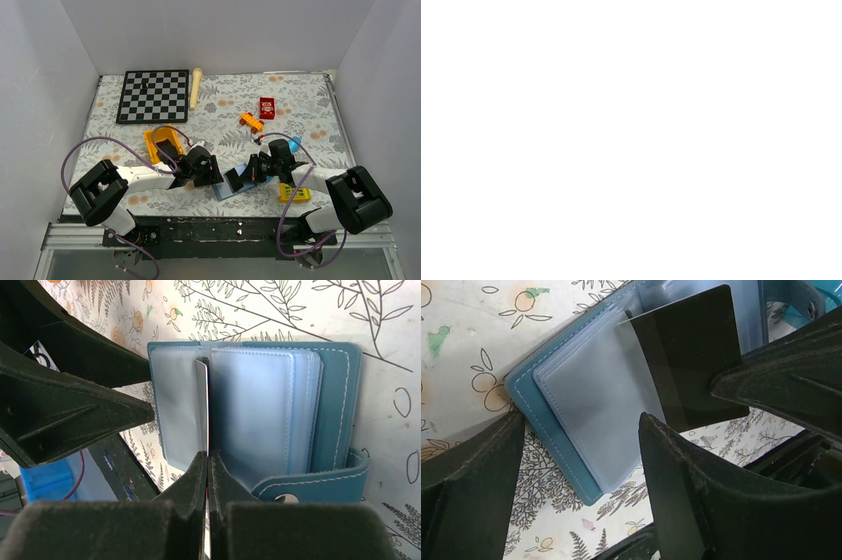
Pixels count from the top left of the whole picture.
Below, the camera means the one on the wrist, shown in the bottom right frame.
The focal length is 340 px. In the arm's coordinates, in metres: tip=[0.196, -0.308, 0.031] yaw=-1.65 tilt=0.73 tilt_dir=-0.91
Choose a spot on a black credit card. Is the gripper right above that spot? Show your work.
Black credit card: at (686, 356)
Going straight down, the gripper lands at: (572, 414)
Error right in the image ≈ 0.059 m
Error up in the image ≈ 0.021 m
Image right, in the arm's axes = (cos(yaw), sin(yaw)) = (cos(-1.65), sin(-1.65)) = (-0.079, -0.997)
Image up, in the arm's axes = (-sin(yaw), cos(yaw)) = (0.997, -0.079)
Move = error right × image right + error up × image up = 0.059 × (-0.079, -0.997) + 0.021 × (0.997, -0.079) = (0.016, -0.060) m
New position = tip + move = (0.196, -0.308) + (0.016, -0.060) = (0.212, -0.368) m
Length of the move = √(0.016² + (-0.060)²) = 0.062 m
Lined up (within 0.02 m)? 0.062 ≥ 0.02, so no
